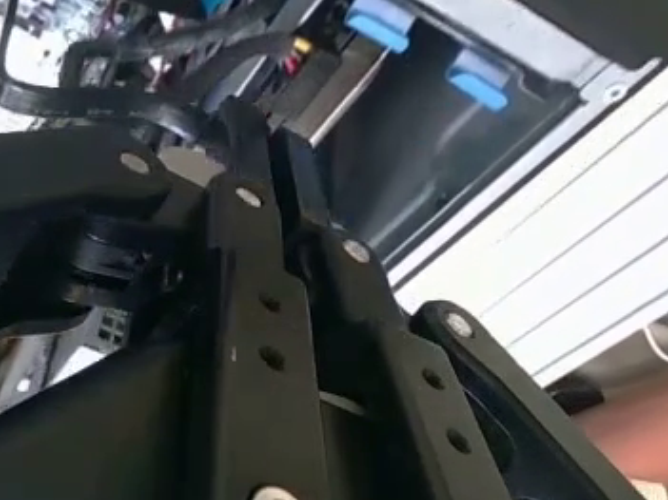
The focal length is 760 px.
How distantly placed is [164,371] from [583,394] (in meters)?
0.658

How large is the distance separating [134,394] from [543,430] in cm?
5.8

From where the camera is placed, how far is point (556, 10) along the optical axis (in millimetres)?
169

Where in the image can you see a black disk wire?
[4, 27]

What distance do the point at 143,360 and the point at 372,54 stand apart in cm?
13.4

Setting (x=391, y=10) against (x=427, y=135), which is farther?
(x=427, y=135)

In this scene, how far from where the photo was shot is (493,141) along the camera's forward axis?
0.223 m

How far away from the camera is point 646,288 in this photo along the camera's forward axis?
503 mm

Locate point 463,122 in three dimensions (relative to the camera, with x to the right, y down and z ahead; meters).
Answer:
(0.040, -0.041, 0.243)

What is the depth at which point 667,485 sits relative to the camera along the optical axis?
67.3 cm

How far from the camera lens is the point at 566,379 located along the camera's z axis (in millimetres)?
709

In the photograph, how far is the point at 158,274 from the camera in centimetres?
11.4

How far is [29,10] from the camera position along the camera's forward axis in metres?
0.330

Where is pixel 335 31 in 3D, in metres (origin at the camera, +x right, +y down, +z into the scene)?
(0.001, -0.056, 0.192)

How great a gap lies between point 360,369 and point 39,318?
0.151 feet

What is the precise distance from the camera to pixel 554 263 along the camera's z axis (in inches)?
19.15

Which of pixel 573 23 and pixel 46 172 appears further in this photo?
pixel 573 23

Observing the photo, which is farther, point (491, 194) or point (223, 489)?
point (491, 194)
